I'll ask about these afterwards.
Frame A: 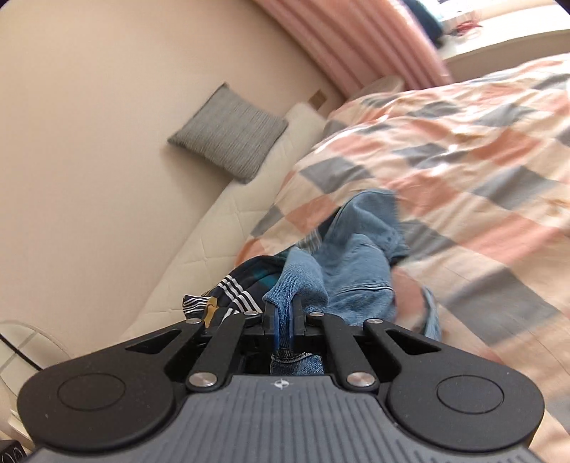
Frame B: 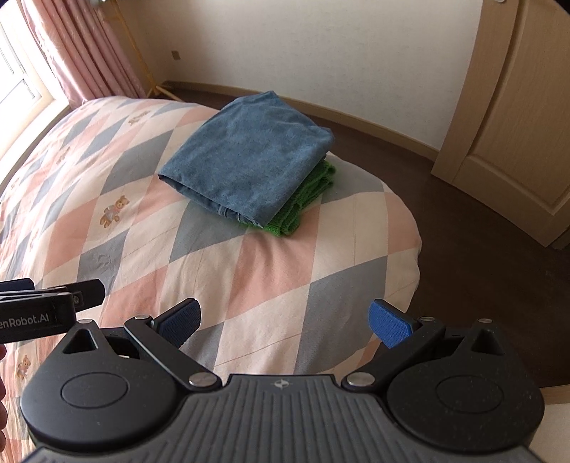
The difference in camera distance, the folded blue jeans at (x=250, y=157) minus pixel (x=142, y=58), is -99.7 centimetres.
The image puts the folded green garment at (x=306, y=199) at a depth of 44.3 centimetres.
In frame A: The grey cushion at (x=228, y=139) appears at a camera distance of 92.8 centimetres.
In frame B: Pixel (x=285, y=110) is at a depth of 44.6 centimetres.
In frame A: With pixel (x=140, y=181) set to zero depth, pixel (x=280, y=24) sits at 29.0 centimetres.
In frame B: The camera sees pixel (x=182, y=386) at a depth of 5.6 centimetres.
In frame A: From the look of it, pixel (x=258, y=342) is 9.3 centimetres from the camera.
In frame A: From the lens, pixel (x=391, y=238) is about 50.2 centimetres away.
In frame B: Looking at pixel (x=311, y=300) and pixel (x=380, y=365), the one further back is pixel (x=311, y=300).
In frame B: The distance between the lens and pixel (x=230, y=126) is 44.2 centimetres.
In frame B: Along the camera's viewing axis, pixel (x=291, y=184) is 37.7 centimetres out.
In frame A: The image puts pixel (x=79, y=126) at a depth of 71.7 centimetres.
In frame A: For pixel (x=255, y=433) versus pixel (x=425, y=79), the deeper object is pixel (x=425, y=79).
